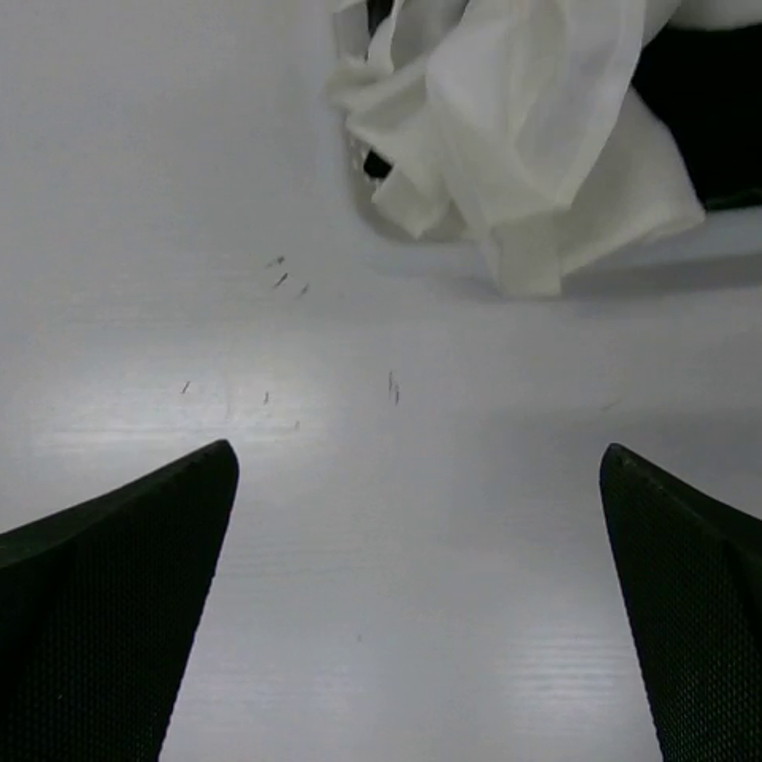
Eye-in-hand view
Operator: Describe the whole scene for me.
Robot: Two dark, textured gripper fingers reach in from the lower left and lower right over a pale, slightly shiny surface with a few small dark marks. At the top, crumpled off-white cloth hangs over the edge of a white container. Something black is also visible at the upper right.
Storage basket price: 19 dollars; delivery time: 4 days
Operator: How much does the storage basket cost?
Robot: The storage basket costs 19 dollars.
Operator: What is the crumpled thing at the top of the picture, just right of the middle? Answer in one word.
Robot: Cloth
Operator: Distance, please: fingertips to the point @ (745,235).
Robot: 0.172 m
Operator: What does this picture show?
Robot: It shows a scuffed pale surface seen from above, with crumpled off-white cloth in a white container at the top and two dark gripper fingers at the bottom.
